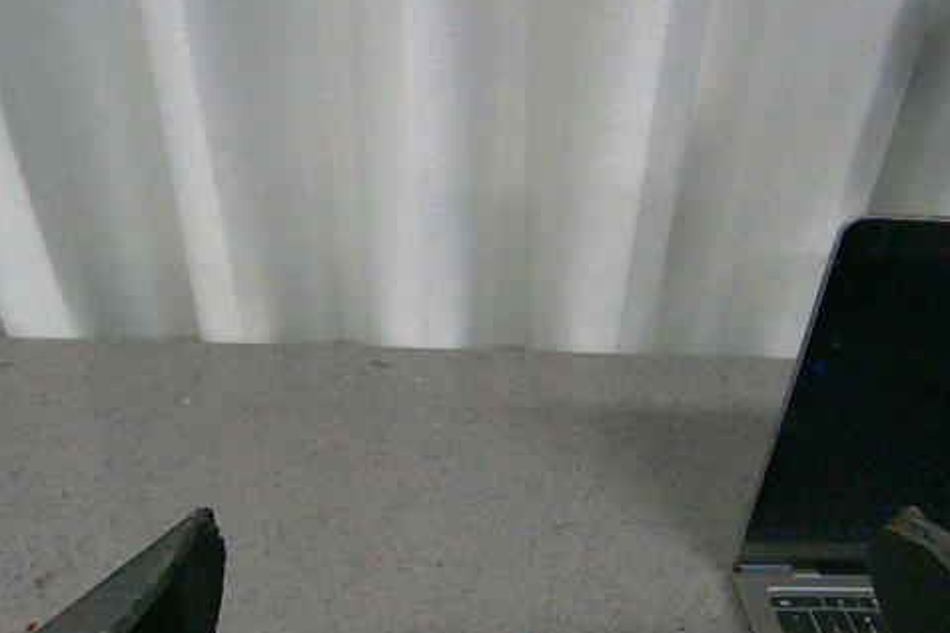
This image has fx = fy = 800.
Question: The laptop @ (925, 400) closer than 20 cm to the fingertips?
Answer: No.

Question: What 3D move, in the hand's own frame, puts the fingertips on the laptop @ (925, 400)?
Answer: 19.8 cm right, 12.4 cm down, 23.1 cm forward.

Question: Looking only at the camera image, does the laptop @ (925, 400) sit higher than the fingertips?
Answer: Yes.

